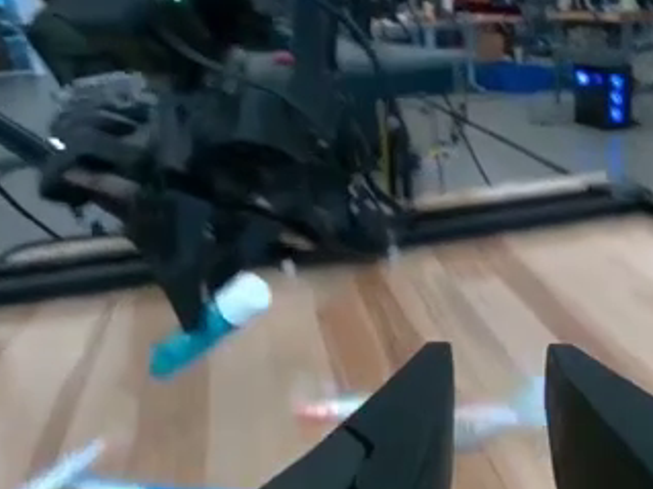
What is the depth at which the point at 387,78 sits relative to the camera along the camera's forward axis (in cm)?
115.5

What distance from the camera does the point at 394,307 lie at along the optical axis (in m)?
0.584

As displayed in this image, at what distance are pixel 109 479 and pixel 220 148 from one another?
8.07 inches

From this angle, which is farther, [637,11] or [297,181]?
[637,11]

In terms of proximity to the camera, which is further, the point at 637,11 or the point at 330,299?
the point at 637,11

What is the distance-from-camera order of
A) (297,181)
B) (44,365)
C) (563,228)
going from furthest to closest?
1. (563,228)
2. (44,365)
3. (297,181)

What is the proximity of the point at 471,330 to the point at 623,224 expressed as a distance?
0.983 feet

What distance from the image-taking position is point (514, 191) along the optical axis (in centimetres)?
81.4

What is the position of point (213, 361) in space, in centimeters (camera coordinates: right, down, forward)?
(-8.4, 9.0, 53.3)

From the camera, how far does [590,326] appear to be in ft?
1.672

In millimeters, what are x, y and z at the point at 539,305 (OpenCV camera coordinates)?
(184, 53, 551)

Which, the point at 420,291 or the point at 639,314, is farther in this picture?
the point at 420,291

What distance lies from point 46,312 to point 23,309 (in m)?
0.021

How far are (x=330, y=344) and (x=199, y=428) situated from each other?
0.127m

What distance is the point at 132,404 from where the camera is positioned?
1.609 ft

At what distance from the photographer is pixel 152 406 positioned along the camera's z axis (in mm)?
484

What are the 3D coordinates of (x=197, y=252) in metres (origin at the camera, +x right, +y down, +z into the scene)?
(-0.072, 0.005, 0.401)

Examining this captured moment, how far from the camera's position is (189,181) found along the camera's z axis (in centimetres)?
40.8

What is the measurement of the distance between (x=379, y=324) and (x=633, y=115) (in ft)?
16.623

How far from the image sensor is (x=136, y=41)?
0.401 meters

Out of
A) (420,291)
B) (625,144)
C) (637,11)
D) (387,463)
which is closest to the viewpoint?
(387,463)

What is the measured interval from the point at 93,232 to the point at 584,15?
526.2 cm

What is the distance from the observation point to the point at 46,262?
28.90 inches
